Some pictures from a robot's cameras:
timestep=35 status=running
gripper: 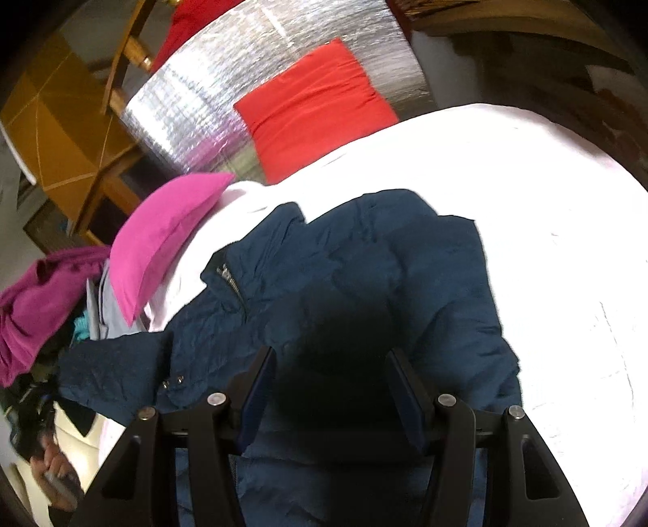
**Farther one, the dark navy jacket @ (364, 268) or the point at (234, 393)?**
dark navy jacket @ (364, 268)

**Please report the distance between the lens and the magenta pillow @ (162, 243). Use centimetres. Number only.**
42.5

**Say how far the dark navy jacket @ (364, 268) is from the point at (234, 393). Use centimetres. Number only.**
15.7

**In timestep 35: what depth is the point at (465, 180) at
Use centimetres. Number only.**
24.8

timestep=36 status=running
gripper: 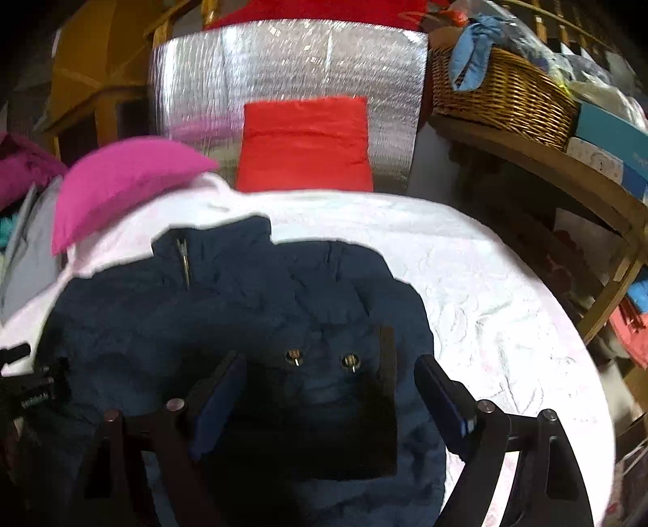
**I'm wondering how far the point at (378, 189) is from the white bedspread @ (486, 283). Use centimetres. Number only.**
67.5

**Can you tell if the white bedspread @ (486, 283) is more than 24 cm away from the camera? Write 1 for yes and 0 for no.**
1

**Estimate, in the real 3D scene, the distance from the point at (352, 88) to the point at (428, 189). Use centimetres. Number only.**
49.5

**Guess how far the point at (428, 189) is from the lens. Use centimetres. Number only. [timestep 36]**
89.7

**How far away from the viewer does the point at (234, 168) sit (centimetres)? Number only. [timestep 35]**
83.5

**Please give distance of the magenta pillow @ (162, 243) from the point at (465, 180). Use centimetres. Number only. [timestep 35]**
53.5

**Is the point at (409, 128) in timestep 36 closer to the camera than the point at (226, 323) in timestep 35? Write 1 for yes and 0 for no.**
0

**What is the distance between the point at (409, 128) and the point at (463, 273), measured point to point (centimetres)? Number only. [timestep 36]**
66.5

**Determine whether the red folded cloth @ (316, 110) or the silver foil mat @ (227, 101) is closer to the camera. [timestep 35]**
red folded cloth

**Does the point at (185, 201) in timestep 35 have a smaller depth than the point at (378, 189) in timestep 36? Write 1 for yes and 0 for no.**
1

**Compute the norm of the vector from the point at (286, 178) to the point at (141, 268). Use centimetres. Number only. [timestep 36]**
44.3

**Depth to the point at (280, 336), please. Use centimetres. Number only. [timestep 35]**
22.4

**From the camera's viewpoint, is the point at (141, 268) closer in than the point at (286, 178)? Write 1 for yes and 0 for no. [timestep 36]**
1

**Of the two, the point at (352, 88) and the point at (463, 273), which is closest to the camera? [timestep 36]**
point at (463, 273)

